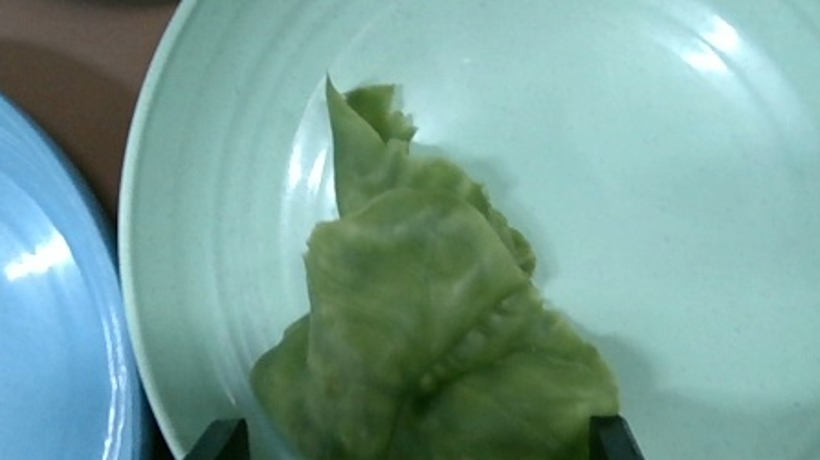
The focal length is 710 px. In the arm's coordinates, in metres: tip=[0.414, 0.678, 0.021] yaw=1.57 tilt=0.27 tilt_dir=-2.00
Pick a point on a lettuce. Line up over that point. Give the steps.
Lettuce: pixel (432, 385)
Where the gripper would land: (420, 436)
Gap right in the picture ≈ 0.006 m
Gap up in the picture ≈ 0.016 m
Picture right, in the arm's axes = (cos(yaw), sin(yaw)) = (cos(1.57), sin(1.57)) = (0.001, 1.000)
Picture up, in the arm's axes = (-sin(yaw), cos(yaw)) = (-1.000, 0.001)
Move = gap right × picture right + gap up × picture up = 0.006 × (0.001, 1.000) + 0.016 × (-1.000, 0.001) = (-0.016, 0.006) m
Goal = tip + move = (0.414, 0.678) + (-0.016, 0.006) = (0.398, 0.684) m
Distance to move = √((-0.016)² + 0.006²) = 0.017 m
Lined up to begin with (within 0.02 m)? 0.017 < 0.02, so yes
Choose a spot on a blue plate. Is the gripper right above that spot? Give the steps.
Blue plate: pixel (11, 424)
Where the gripper would land: (420, 436)
Gap right in the picture ≈ -0.127 m
Gap up in the picture ≈ -0.009 m
Picture right, in the arm's axes = (cos(yaw), sin(yaw)) = (cos(1.57), sin(1.57)) = (0.001, 1.000)
Picture up, in the arm's axes = (-sin(yaw), cos(yaw)) = (-1.000, 0.001)
Move = gap right × picture right + gap up × picture up = -0.127 × (0.001, 1.000) + (-0.009) × (-1.000, 0.001) = (0.009, -0.127) m
Goal = tip + move = (0.414, 0.678) + (0.009, -0.127) = (0.423, 0.551) m
Distance to move = √(0.009² + (-0.127)²) = 0.127 m
Lined up (within 0.02 m)? 0.127 ≥ 0.02, so no
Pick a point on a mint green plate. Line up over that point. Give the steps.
Mint green plate: pixel (742, 94)
Where the gripper would land: (420, 436)
Gap right in the picture ≈ 0.072 m
Gap up in the picture ≈ 0.078 m
Picture right, in the arm's axes = (cos(yaw), sin(yaw)) = (cos(1.57), sin(1.57)) = (0.001, 1.000)
Picture up, in the arm's axes = (-sin(yaw), cos(yaw)) = (-1.000, 0.001)
Move = gap right × picture right + gap up × picture up = 0.072 × (0.001, 1.000) + 0.078 × (-1.000, 0.001) = (-0.078, 0.072) m
Goal = tip + move = (0.414, 0.678) + (-0.078, 0.072) = (0.336, 0.750) m
Distance to move = √((-0.078)² + 0.072²) = 0.106 m
Lined up to begin with (within 0.02 m)? 0.106 ≥ 0.02, so no
